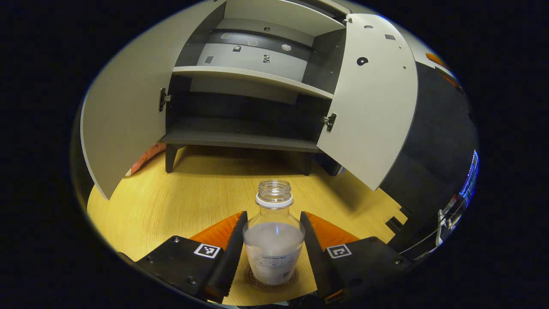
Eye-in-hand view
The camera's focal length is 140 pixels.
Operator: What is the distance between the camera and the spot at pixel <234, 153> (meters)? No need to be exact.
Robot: approx. 0.47 m
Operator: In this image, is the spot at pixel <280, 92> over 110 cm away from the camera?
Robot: no
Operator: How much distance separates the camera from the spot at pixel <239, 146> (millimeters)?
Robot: approx. 311 mm
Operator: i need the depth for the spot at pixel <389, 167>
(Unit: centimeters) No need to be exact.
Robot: approx. 19 cm
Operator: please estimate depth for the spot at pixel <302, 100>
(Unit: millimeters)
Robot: approx. 510 mm
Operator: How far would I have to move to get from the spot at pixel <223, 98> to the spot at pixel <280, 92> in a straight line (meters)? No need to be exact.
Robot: approx. 0.24 m
